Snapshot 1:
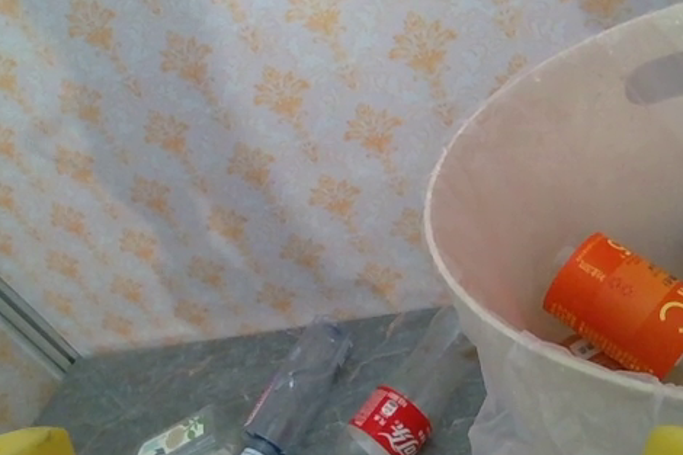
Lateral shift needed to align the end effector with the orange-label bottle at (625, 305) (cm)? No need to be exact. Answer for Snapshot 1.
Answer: 15 centimetres right
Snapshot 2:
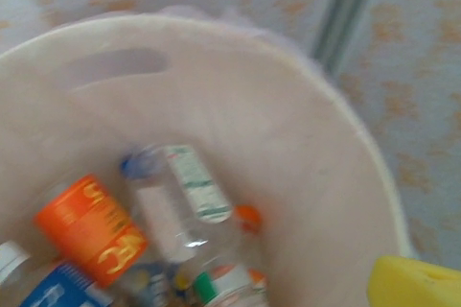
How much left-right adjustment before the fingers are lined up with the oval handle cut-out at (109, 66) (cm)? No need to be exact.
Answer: 5 centimetres left
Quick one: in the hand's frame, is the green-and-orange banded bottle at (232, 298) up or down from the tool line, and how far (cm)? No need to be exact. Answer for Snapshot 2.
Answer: 14 centimetres down
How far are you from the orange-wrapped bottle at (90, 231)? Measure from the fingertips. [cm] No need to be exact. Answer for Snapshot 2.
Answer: About 20 centimetres
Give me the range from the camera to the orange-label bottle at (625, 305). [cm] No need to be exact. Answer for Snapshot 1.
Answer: About 31 centimetres
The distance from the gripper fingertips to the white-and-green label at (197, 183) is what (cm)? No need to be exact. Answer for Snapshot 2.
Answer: About 21 centimetres
